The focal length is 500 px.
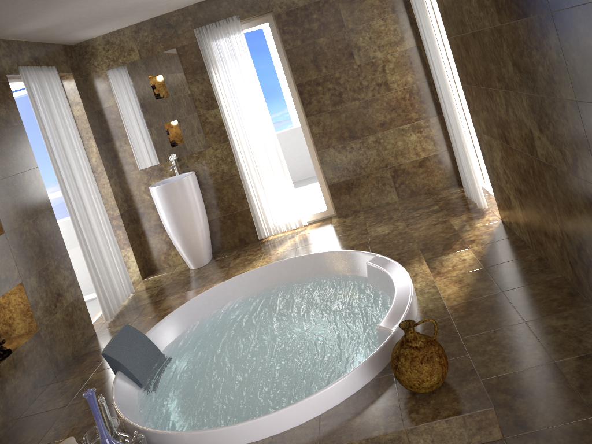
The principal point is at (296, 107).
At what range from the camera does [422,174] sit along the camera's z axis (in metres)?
4.97

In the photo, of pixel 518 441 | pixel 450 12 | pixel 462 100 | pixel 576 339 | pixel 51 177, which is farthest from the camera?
pixel 51 177

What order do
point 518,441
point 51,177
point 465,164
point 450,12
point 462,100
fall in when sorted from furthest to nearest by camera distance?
1. point 51,177
2. point 462,100
3. point 465,164
4. point 450,12
5. point 518,441

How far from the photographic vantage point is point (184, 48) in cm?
505

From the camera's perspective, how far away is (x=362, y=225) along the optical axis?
462 cm

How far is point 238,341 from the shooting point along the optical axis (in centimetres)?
301

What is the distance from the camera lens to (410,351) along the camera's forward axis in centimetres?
198

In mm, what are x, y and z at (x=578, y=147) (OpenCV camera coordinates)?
(1159, 166, 2046)

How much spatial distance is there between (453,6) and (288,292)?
7.31 feet

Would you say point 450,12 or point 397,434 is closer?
point 397,434

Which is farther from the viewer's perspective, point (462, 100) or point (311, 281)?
point (462, 100)

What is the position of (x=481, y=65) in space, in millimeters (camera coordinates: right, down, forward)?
(1128, -256, 3042)

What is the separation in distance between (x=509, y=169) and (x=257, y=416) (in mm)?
2014

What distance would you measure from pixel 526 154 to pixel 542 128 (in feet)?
1.28

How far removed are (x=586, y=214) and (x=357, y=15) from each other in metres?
3.11

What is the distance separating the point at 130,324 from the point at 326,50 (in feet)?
9.75

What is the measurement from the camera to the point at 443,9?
3.53 meters

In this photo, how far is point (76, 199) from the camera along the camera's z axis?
14.1ft

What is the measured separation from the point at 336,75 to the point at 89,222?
2.64m

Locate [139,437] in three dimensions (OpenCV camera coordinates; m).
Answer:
(-0.67, 1.42, 2.15)

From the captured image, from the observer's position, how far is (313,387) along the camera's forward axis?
2.34m

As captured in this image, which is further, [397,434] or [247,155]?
[247,155]

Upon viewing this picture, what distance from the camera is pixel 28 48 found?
435 cm
